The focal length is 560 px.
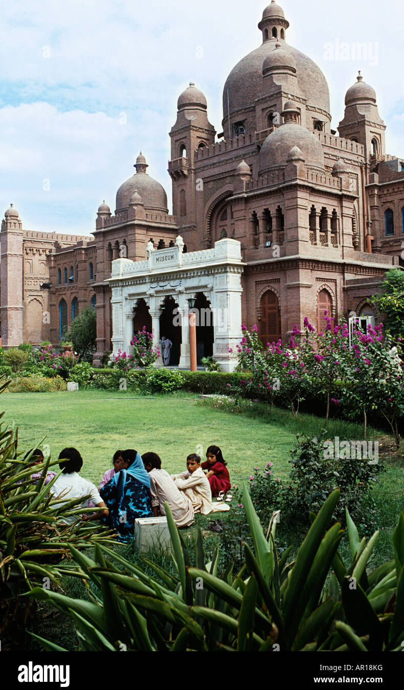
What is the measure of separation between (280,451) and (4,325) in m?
36.4

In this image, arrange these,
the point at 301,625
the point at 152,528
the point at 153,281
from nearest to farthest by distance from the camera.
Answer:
1. the point at 301,625
2. the point at 152,528
3. the point at 153,281

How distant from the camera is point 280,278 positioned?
771 inches

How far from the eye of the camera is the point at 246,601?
149 cm

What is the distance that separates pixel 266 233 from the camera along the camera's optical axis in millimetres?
20376

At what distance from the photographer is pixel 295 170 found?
1892 cm

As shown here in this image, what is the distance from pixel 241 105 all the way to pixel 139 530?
25.1 meters

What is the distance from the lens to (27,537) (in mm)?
2745

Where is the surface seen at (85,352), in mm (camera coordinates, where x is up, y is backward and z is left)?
(-426, -30186, 6269)

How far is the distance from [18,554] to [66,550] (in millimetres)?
258

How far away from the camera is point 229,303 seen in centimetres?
1993

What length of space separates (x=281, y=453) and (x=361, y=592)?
722 cm

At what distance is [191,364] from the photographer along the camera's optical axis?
62.2ft

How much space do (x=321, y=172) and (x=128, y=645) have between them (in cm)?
2074

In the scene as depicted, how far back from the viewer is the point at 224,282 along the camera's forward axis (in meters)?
20.0

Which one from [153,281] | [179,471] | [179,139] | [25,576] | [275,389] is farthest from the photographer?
[179,139]

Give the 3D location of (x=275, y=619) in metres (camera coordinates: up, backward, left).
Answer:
(-0.79, -1.62, -0.21)

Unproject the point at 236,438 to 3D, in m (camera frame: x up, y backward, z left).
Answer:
(-1.64, -9.90, -0.61)

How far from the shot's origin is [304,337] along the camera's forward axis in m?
17.8

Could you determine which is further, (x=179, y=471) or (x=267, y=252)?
(x=267, y=252)

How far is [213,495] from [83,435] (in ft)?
13.9

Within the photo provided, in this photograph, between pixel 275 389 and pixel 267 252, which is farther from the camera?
pixel 267 252

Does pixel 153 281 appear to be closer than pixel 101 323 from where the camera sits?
Yes
